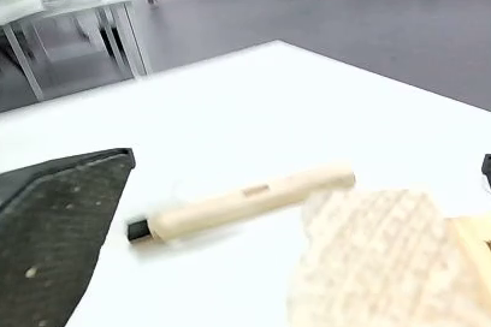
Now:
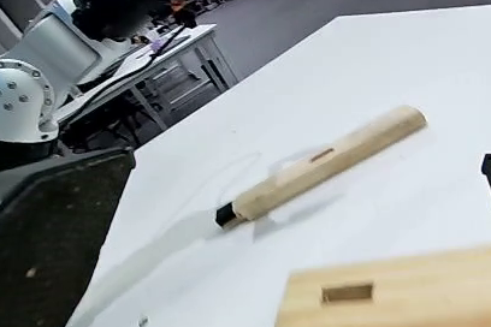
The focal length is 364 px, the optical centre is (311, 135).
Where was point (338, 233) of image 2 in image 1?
[264, 275]
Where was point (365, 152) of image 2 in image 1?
[296, 196]
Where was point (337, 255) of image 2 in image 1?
[262, 298]
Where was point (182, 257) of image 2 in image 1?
hidden
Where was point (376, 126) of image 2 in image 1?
[310, 174]
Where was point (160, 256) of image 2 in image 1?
hidden
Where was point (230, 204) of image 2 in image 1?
[145, 222]
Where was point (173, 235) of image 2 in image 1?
hidden
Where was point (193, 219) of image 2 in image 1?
hidden
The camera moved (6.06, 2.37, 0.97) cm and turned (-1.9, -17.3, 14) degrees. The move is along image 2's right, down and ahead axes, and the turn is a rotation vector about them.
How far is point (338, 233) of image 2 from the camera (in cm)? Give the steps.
In image 1: (264, 275)
Lens distortion: small
Without the rotation = (264, 275) rotated by (1.9, 17.3, -14) degrees = (408, 258)
Disparity in x = 408 - 338 = 70 px
Pixels from centre = 408 - 311 = 97 px
Depth = (focal length * move right - pixels from centre * move ahead) / disparity = (364 * 6.06 - 97 * 0.97) / 70 = (2205.84 - 94.09) / 70 = 2111.75 / 70 = 30.2 cm
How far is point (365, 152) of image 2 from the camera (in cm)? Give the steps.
In image 1: (296, 196)
Lens distortion: small
Without the rotation = (296, 196) rotated by (1.9, 17.3, -14) degrees = (421, 174)
Disparity in x = 421 - 365 = 56 px
Pixels from centre = 421 - 311 = 110 px
Depth = (focal length * move right - pixels from centre * move ahead) / disparity = (364 * 6.06 - 110 * 0.97) / 56 = (2205.84 - 106.7) / 56 = 2099.14 / 56 = 37.5 cm
